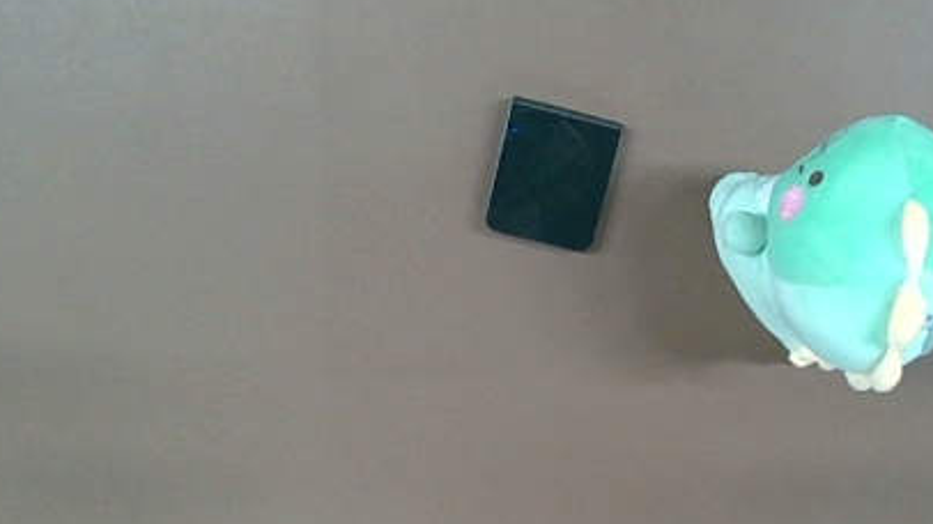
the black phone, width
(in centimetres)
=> 7.1
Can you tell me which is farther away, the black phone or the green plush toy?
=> black phone
